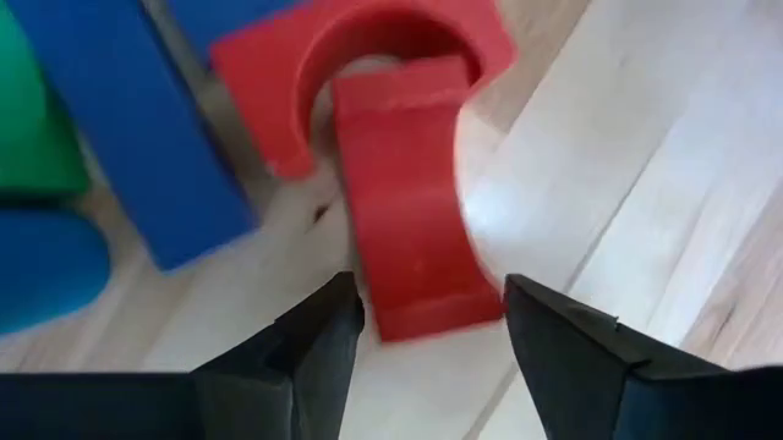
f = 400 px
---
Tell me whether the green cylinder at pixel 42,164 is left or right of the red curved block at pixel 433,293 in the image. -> left
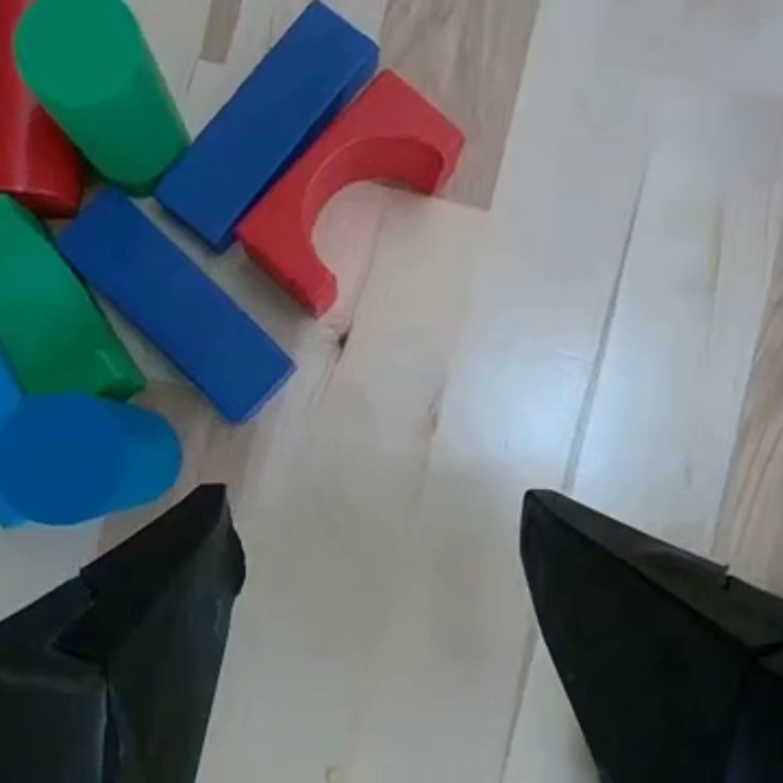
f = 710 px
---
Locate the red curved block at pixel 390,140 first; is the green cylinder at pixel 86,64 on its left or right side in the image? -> left
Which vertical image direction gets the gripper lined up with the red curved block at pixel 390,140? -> up
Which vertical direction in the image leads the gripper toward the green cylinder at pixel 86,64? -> up
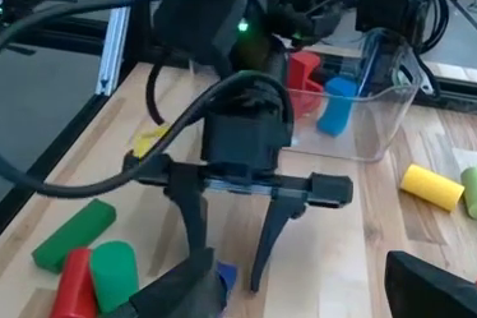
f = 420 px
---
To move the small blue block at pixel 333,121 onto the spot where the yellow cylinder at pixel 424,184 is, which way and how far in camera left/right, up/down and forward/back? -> right 94mm / down 69mm / back 14mm
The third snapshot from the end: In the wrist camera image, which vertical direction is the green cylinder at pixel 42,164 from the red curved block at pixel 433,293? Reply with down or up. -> up
